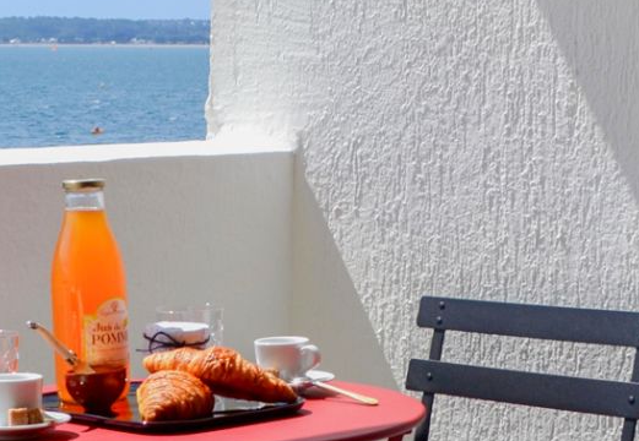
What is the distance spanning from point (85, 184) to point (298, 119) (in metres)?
1.07

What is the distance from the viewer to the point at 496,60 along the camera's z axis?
10.1ft

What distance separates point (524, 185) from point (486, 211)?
0.10 meters

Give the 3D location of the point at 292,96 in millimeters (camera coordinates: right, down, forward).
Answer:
(-55, -249, 3468)

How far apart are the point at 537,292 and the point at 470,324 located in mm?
131

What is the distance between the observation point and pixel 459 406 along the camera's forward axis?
3169mm

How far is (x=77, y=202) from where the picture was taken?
243cm

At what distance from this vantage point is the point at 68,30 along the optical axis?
46.8 meters

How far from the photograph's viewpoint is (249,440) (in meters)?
2.18

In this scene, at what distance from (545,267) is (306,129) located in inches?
25.4

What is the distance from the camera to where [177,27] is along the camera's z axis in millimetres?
48467

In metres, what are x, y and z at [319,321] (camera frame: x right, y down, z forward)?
(0.00, 0.20, 3.41)

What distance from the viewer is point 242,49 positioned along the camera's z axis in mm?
3578

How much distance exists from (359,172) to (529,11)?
487 millimetres

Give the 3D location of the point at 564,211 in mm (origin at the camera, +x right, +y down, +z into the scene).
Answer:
(417, -14, 2990)

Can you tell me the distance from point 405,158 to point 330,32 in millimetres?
318

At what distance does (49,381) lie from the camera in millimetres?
2999

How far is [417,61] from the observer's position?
3223 millimetres
